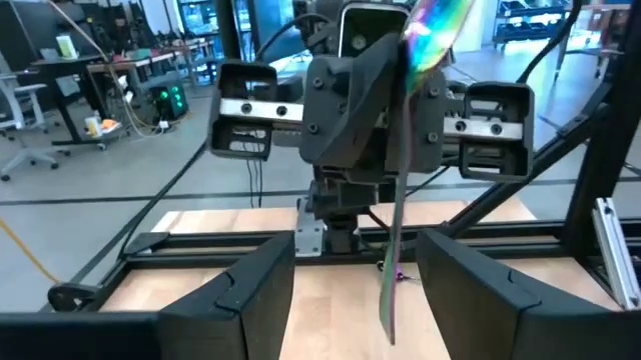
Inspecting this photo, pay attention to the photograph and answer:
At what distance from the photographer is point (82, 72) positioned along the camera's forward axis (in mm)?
3429

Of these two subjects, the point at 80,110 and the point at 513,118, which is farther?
the point at 80,110

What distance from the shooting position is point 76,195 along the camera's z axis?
2676 millimetres

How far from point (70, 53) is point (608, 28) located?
20.251ft

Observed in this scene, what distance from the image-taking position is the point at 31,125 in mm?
3062

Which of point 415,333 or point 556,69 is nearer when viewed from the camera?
point 415,333

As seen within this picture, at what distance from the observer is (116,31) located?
3.94m

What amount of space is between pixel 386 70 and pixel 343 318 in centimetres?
37.4

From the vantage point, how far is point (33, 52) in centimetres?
318.3

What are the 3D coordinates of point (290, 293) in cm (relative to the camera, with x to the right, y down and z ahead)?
(-1.0, 3.3, 9.8)

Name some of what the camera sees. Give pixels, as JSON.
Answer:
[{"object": "thin iridescent utensil", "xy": [396, 229]}]

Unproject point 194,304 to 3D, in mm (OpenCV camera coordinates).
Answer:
(-24, 23, 60)

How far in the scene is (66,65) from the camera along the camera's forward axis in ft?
10.76

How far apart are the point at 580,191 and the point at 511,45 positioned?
18.371 ft

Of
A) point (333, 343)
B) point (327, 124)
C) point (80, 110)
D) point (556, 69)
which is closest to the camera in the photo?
point (327, 124)

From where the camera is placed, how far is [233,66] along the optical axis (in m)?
0.20

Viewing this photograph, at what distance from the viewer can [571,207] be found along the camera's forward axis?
474 millimetres

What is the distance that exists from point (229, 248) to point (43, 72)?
3852 mm
